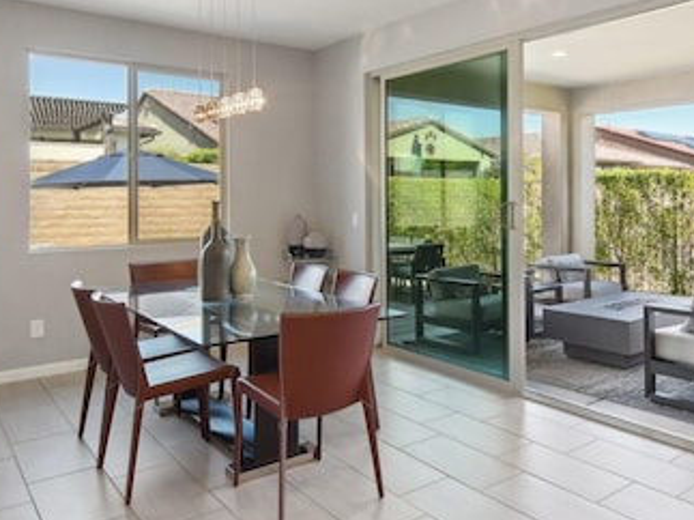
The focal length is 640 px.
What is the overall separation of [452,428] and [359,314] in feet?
4.28

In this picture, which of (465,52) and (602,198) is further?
(602,198)

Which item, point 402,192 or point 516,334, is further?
point 402,192

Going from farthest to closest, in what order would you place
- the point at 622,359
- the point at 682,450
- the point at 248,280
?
1. the point at 622,359
2. the point at 248,280
3. the point at 682,450

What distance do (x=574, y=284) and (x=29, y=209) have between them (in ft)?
15.1

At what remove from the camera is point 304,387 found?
2.72 m

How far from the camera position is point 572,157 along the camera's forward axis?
781 cm

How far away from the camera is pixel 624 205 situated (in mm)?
7498

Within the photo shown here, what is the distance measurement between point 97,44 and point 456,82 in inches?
110

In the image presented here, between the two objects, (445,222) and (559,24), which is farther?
(445,222)

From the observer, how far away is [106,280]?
5.33 meters

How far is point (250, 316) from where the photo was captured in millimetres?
3244

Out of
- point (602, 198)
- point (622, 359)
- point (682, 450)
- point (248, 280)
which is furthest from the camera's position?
point (602, 198)

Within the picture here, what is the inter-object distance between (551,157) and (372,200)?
3.60 meters

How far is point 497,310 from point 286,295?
1.46 metres

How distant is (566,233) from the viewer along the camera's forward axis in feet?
26.2

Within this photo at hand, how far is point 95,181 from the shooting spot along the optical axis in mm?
5276

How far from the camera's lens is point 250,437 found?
3470mm

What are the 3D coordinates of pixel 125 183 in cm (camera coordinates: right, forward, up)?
(-171, 539, 63)

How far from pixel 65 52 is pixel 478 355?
12.4 ft

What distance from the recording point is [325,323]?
2.62 meters

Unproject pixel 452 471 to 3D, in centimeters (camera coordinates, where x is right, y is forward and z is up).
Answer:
(52, 308, -99)

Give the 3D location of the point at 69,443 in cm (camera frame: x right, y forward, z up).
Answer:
(-141, 374, -93)
